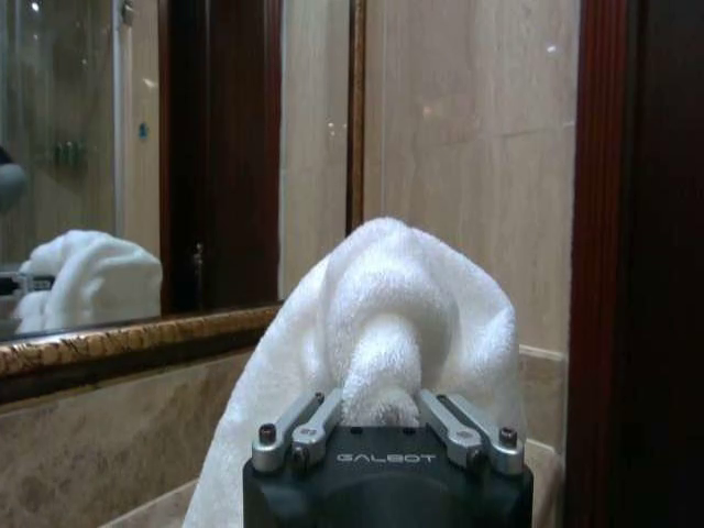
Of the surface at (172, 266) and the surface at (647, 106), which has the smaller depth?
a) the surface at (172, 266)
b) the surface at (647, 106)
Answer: b
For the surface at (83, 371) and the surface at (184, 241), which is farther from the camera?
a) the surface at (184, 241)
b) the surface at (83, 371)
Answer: a
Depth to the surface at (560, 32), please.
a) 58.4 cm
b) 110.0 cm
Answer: a
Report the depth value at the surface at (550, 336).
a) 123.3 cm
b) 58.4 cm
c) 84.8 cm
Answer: b
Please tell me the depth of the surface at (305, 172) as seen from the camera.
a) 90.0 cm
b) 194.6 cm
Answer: a
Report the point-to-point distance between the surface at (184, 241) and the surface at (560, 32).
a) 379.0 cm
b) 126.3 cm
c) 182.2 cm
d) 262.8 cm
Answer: b
